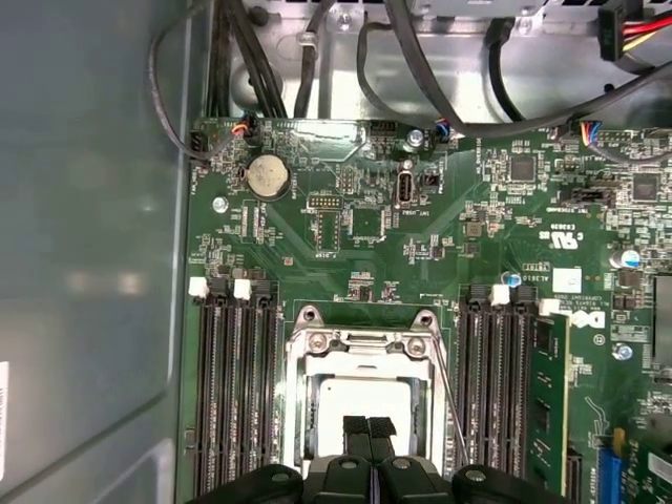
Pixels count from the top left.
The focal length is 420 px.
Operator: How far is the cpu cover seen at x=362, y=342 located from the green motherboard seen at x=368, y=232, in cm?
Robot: 5.3 cm
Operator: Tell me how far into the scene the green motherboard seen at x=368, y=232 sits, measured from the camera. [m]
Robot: 0.202 m
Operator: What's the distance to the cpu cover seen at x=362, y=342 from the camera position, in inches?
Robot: 7.6 in
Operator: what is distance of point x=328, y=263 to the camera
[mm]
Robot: 202 mm
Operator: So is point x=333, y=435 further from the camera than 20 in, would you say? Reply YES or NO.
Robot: NO
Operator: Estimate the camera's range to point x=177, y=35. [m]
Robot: 0.188 m
